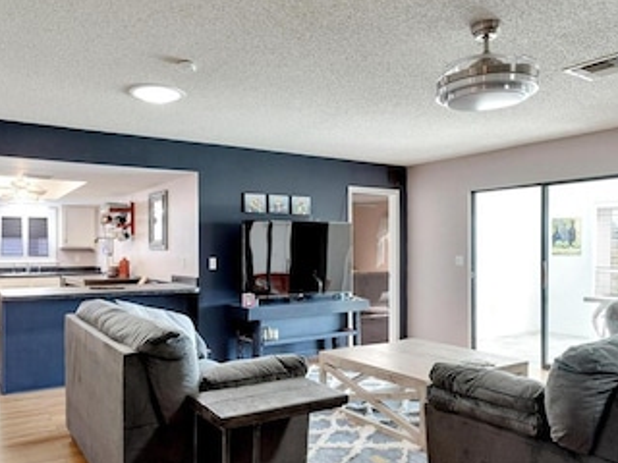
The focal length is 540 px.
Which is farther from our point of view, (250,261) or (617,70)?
(250,261)

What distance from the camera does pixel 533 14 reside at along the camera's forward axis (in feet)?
8.51

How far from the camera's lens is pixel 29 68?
3252 mm

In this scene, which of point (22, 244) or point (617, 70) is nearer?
point (617, 70)

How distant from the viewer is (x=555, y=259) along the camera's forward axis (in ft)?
19.2

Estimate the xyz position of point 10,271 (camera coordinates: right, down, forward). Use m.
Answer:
(-4.97, 0.67, 8.67)

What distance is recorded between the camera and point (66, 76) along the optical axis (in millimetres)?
3400

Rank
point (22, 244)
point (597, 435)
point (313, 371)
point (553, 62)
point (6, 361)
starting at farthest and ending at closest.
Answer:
point (22, 244) > point (313, 371) > point (6, 361) > point (553, 62) > point (597, 435)

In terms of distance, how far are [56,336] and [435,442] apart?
12.2 feet

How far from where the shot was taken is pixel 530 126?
497cm

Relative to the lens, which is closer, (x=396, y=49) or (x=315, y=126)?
(x=396, y=49)

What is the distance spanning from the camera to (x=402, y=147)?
19.4 feet

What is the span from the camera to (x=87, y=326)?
9.88 ft

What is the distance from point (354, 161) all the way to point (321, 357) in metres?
3.24

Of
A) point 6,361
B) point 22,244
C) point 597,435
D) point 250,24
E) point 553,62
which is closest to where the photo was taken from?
point 597,435

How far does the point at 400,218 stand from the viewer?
722cm

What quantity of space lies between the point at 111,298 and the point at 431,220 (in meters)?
3.99

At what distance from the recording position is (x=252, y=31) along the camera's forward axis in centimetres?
276

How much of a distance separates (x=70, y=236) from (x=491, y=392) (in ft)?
28.9

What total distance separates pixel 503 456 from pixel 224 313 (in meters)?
3.86

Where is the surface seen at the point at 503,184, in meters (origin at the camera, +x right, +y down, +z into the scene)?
(2.12, -0.50, 6.07)

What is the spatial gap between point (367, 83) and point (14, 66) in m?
2.20

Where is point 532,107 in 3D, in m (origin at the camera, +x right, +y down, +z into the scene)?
(1.70, -0.94, 4.29)
